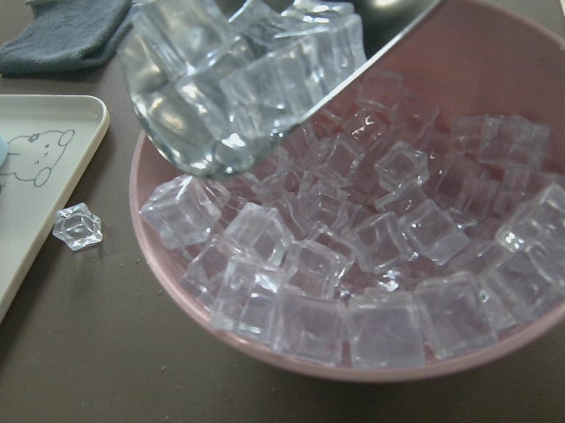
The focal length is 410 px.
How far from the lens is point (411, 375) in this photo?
0.392 ft

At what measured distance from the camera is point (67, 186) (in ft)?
1.005

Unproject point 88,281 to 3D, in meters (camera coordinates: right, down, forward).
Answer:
(-0.127, 0.044, 0.269)

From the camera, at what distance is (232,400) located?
0.215 meters

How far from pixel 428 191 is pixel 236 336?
5.22 inches

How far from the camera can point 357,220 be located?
21.4 centimetres

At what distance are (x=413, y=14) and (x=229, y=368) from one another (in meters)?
0.189

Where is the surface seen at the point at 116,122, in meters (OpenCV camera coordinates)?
(-0.140, -0.078, 0.347)

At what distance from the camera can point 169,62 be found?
0.130 meters

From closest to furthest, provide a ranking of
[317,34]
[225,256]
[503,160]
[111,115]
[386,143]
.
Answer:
1. [317,34]
2. [225,256]
3. [503,160]
4. [386,143]
5. [111,115]

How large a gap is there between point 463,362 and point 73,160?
1.037 ft

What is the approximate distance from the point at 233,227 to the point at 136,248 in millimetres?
123

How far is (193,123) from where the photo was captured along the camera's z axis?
0.132 meters

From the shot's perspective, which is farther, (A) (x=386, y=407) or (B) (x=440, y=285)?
(A) (x=386, y=407)

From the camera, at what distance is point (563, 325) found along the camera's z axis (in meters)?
0.207

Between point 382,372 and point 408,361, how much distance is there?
0.034 ft

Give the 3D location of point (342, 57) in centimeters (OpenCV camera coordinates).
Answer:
(2.0, -5.1, 13.4)

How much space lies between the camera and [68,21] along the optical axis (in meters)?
0.440

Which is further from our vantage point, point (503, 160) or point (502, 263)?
point (503, 160)

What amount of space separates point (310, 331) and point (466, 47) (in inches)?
6.82

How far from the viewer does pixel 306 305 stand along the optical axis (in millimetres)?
144

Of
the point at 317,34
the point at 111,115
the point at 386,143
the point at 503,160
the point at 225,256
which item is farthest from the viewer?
the point at 111,115

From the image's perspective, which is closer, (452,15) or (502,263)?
(502,263)
